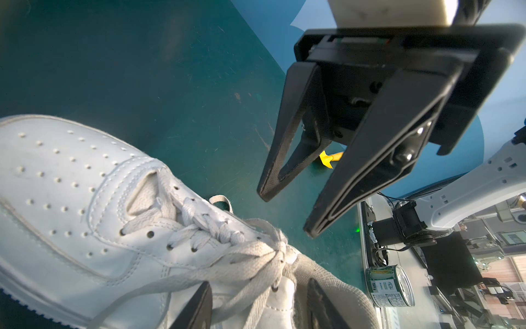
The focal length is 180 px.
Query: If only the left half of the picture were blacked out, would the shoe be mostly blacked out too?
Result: Yes
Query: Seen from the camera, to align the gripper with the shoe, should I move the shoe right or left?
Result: Right
